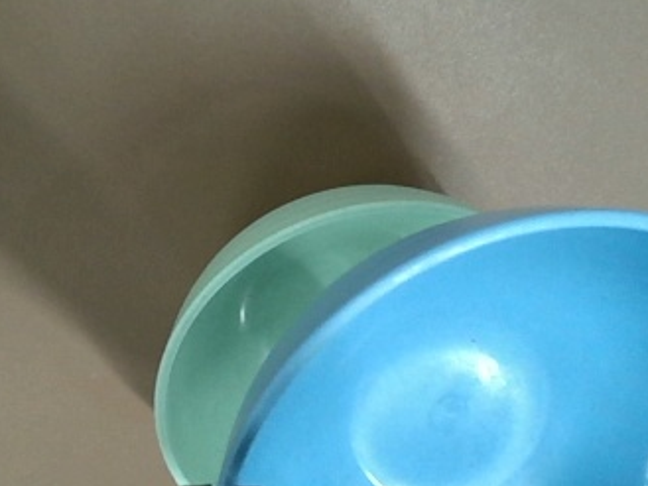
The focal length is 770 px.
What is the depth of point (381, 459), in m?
0.187
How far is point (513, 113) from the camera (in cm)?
25.9
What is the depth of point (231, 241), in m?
0.258
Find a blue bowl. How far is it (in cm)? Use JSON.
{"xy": [570, 425], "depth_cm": 18.0}
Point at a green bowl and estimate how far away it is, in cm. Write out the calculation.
Location: (197, 402)
Edge pixels: (157, 428), (391, 185)
Apparent span = √((391 - 157)² + (428 - 185)²) = 337 px
Actual span ≈ 10.6 cm
Distance from the camera = focal length · actual span / apparent span = 770 · 10.6 / 337 = 24.2 cm
